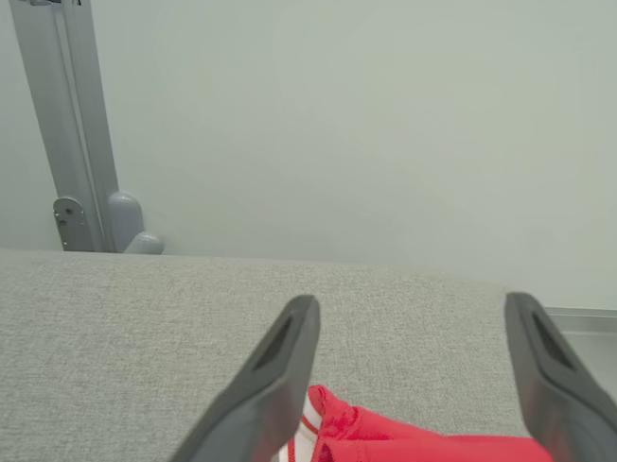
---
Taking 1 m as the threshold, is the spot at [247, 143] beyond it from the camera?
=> nope
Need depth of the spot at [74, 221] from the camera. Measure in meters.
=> around 0.693 m
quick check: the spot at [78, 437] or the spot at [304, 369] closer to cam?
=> the spot at [304, 369]
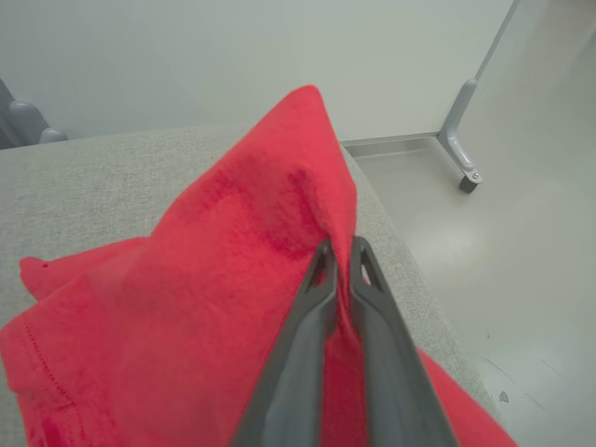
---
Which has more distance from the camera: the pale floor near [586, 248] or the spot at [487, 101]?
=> the spot at [487, 101]
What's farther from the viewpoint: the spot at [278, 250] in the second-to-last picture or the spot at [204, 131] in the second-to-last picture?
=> the spot at [278, 250] in the second-to-last picture
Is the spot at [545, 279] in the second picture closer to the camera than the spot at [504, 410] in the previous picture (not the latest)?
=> nope
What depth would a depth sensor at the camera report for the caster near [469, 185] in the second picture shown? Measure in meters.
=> around 0.849 m
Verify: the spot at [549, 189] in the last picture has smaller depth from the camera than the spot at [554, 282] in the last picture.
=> nope
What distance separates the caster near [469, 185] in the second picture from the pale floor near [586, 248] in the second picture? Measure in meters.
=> around 0.345 m
